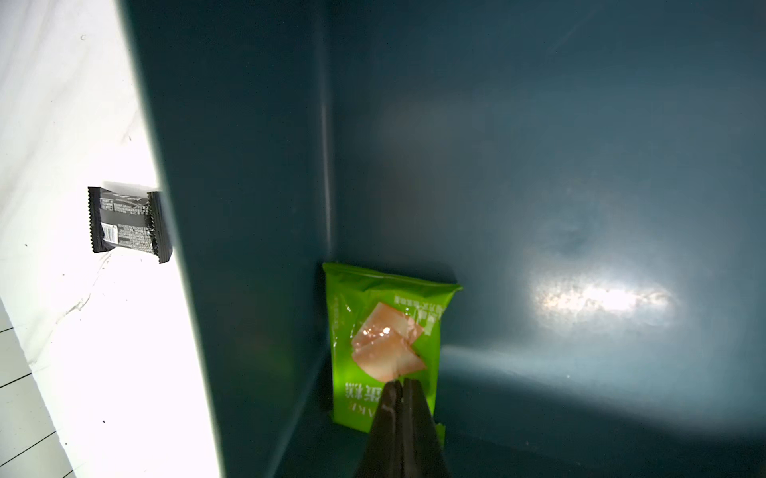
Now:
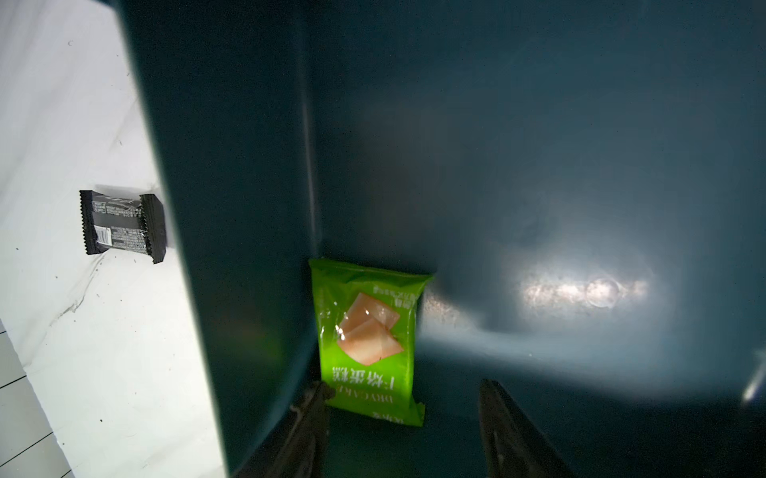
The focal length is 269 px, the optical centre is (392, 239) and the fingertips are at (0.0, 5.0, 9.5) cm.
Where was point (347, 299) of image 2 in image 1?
[365, 309]
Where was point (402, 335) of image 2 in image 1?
[425, 350]
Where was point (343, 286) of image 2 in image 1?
[361, 294]
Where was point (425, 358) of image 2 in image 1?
[449, 376]
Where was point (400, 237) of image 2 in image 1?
[423, 242]
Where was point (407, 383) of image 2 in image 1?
[429, 403]
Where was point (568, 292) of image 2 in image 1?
[616, 308]
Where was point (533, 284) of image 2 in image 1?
[575, 297]
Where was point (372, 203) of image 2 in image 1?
[393, 205]
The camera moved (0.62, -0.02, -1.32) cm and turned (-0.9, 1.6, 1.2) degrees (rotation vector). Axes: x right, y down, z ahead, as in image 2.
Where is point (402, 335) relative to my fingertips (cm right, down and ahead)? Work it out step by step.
Match in image 1: (425, 350)
Lens distortion: small
Corrected for the turn = (425, 350) rotated by (0.9, -1.6, -1.2) degrees = (419, 344)
Shift in x = 419 − 402 = 17 px
Pixels from centre = 419 − 392 = 27 px
Depth = (focal length × move right − pixels from centre × move ahead) / shift = (269 × 0.62 − 27 × (-1.32)) / 17 = (166.78 − (-35.64)) / 17 = 202.42 / 17 = 11.9 cm
Right of the camera ≈ 0.4 cm
Down from the camera ≈ 4.0 cm
From the fingertips = (right, down, depth) − fingertips = (0.4, 4.0, 11.9) − (0.0, 5.0, 9.5) = (0.4, -1.0, 2.4) cm
Between the fingers? no
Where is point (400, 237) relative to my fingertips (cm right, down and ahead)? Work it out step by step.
Match in image 1: (423, 242)
Lens distortion: small
Corrected for the turn = (423, 242) rotated by (0.9, -1.6, -1.2) degrees = (415, 237)
Shift in x = 415 − 400 = 15 px
Pixels from centre = 415 − 392 = 23 px
Depth = (focal length × move right − pixels from centre × move ahead) / shift = (269 × 0.62 − 23 × (-1.32)) / 15 = (166.78 − (-30.36)) / 15 = 197.14 / 15 = 13.1 cm
Right of the camera = (x − centre x) × depth / focal length = (400 − 392) × 13.1 / 269 = 0.4 cm
Down from the camera = (y − centre y) × depth / focal length = (237 − 239) × 13.1 / 269 = -0.1 cm
From the fingertips = (right, down, depth) − fingertips = (0.4, -0.1, 13.1) − (0.0, 5.0, 9.5) = (0.4, -5.1, 3.6) cm
Between the fingers? no
